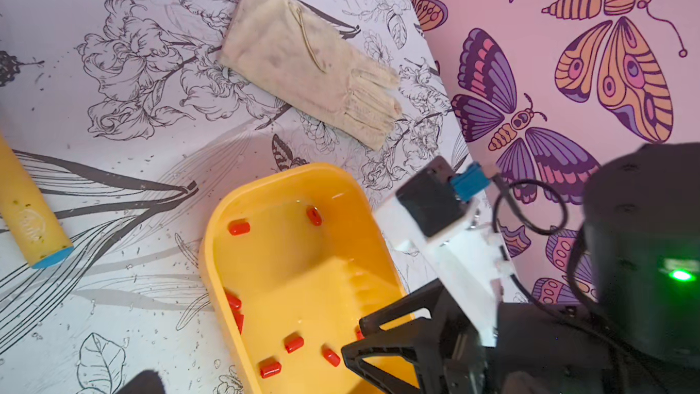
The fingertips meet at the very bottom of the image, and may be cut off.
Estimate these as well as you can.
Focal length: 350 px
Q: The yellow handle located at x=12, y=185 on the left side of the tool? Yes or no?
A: yes
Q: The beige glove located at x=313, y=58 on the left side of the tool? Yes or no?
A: yes
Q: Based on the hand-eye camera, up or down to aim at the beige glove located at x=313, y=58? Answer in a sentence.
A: In the gripper's camera frame, the direction toward the beige glove located at x=313, y=58 is up.
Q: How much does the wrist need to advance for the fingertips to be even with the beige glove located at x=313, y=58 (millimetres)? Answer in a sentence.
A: In the pointing direction, the distance still to close between the jaws and the beige glove located at x=313, y=58 is 399mm.
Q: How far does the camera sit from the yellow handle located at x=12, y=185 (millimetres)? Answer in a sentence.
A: The range from the camera to the yellow handle located at x=12, y=185 is 224mm.
